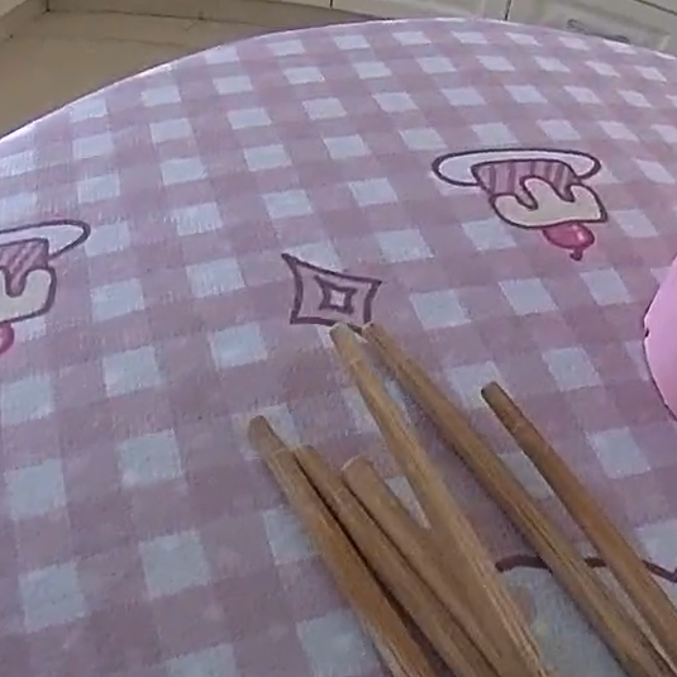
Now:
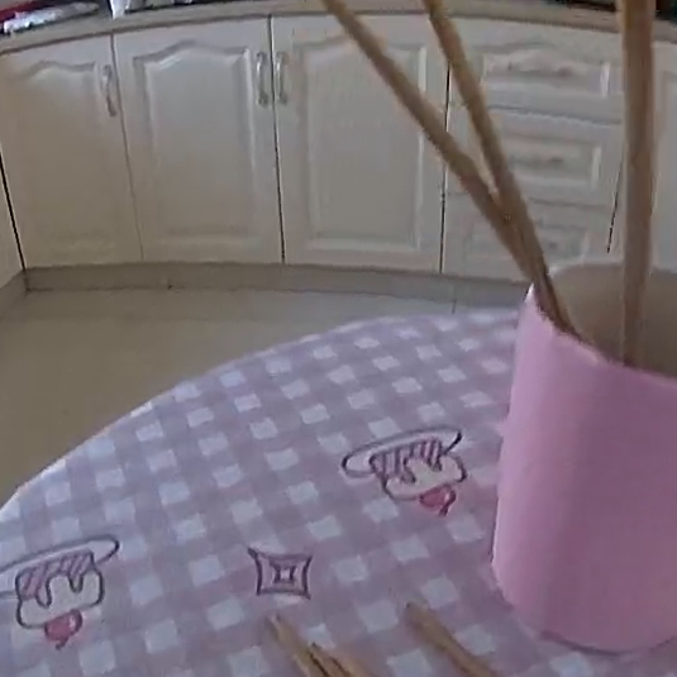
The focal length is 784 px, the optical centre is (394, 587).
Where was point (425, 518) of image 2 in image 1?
[552, 259]
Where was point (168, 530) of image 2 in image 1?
[166, 219]
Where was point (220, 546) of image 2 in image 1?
[242, 247]
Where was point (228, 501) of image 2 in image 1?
[262, 190]
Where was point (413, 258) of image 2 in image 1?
hidden
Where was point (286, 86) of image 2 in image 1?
out of view
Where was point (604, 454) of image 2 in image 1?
out of view
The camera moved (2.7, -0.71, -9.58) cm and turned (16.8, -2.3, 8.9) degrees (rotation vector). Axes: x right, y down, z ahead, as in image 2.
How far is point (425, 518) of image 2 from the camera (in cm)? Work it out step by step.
In image 1: (552, 259)
Lens distortion: too large to triangulate
Estimated depth ≈ 29.9 cm
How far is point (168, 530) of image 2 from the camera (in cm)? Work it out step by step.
In image 1: (166, 219)
Lens distortion: too large to triangulate
Estimated depth ≈ 29.4 cm
